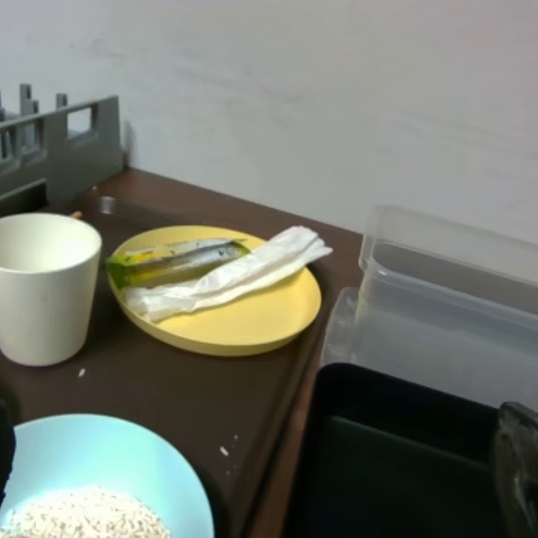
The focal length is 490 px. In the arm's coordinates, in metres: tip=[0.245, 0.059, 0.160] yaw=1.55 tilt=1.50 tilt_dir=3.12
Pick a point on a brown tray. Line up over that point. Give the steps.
Brown tray: at (205, 392)
Going straight down, the gripper lands: below the image
Gap right in the image ≈ -0.008 m
Gap up in the image ≈ 0.183 m
Image right, in the arm's axes = (cos(yaw), sin(yaw)) = (cos(1.55), sin(1.55)) = (0.021, 1.000)
Image up, in the arm's axes = (-sin(yaw), cos(yaw)) = (-1.000, 0.021)
Move = gap right × image right + gap up × image up = -0.008 × (0.021, 1.000) + 0.183 × (-1.000, 0.021) = (-0.183, -0.004) m
New position = tip + move = (0.245, 0.059) + (-0.183, -0.004) = (0.062, 0.055) m
Length of the move = √((-0.183)² + (-0.004)²) = 0.183 m
Lined up before the move (within 0.02 m)? 0.183 ≥ 0.02, so no
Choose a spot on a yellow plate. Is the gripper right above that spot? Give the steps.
Yellow plate: at (257, 317)
Going straight down, the gripper lands: below the image
Gap right in the image ≈ 0.028 m
Gap up in the image ≈ 0.275 m
Image right, in the arm's axes = (cos(yaw), sin(yaw)) = (cos(1.55), sin(1.55)) = (0.021, 1.000)
Image up, in the arm's axes = (-sin(yaw), cos(yaw)) = (-1.000, 0.021)
Move = gap right × image right + gap up × image up = 0.028 × (0.021, 1.000) + 0.275 × (-1.000, 0.021) = (-0.274, 0.034) m
New position = tip + move = (0.245, 0.059) + (-0.274, 0.034) = (-0.029, 0.093) m
Length of the move = √((-0.274)² + 0.034²) = 0.276 m
Lined up (within 0.02 m)? 0.276 ≥ 0.02, so no
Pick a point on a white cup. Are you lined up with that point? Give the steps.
White cup: at (36, 284)
Going straight down, the gripper lands: below the image
Gap right in the image ≈ -0.113 m
Gap up in the image ≈ 0.174 m
Image right, in the arm's axes = (cos(yaw), sin(yaw)) = (cos(1.55), sin(1.55)) = (0.021, 1.000)
Image up, in the arm's axes = (-sin(yaw), cos(yaw)) = (-1.000, 0.021)
Move = gap right × image right + gap up × image up = -0.113 × (0.021, 1.000) + 0.174 × (-1.000, 0.021) = (-0.176, -0.109) m
New position = tip + move = (0.245, 0.059) + (-0.176, -0.109) = (0.069, -0.050) m
Length of the move = √((-0.176)² + (-0.109)²) = 0.207 m
Lined up (within 0.02 m)? 0.207 ≥ 0.02, so no
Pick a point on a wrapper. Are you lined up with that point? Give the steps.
Wrapper: at (205, 268)
Going straight down, the gripper lands: below the image
Gap right in the image ≈ -0.022 m
Gap up in the image ≈ 0.315 m
Image right, in the arm's axes = (cos(yaw), sin(yaw)) = (cos(1.55), sin(1.55)) = (0.021, 1.000)
Image up, in the arm's axes = (-sin(yaw), cos(yaw)) = (-1.000, 0.021)
Move = gap right × image right + gap up × image up = -0.022 × (0.021, 1.000) + 0.315 × (-1.000, 0.021) = (-0.315, -0.015) m
New position = tip + move = (0.245, 0.059) + (-0.315, -0.015) = (-0.070, 0.044) m
Length of the move = √((-0.315)² + (-0.015)²) = 0.315 m
Lined up (within 0.02 m)? 0.315 ≥ 0.02, so no
